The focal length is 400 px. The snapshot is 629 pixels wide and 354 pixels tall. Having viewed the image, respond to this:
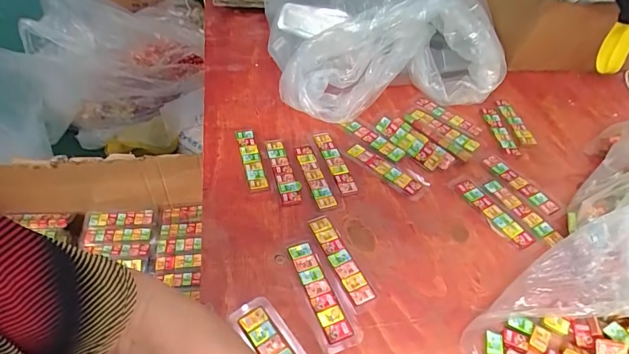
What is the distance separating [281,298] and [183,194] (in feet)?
1.48

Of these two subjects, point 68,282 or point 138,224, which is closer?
point 68,282

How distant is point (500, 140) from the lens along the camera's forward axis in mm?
642

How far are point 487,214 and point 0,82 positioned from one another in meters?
1.44

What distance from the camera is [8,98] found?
125.5cm

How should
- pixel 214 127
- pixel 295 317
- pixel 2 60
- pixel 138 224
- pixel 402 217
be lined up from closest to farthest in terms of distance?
pixel 295 317 < pixel 402 217 < pixel 214 127 < pixel 138 224 < pixel 2 60

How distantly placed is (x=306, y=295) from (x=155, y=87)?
52.17 inches

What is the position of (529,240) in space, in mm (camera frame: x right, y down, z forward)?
(275, 82, 506)

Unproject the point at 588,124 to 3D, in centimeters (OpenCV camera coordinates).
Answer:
(49.0, -9.4, 70.8)

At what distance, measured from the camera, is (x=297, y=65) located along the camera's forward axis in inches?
24.50

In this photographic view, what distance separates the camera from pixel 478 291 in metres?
0.46

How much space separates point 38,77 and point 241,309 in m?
1.33

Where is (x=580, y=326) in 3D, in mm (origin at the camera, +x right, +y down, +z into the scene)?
(286, 160, 425)

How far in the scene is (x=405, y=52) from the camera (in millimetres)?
626

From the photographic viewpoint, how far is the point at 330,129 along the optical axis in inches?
24.30

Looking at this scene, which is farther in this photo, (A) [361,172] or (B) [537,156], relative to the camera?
(B) [537,156]

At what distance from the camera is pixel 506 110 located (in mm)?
703

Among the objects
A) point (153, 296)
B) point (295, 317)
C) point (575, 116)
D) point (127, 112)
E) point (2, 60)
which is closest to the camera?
point (153, 296)

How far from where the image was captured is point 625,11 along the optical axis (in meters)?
0.59

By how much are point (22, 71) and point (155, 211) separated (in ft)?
2.80

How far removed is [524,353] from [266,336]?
26.5 cm

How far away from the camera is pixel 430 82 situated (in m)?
0.69
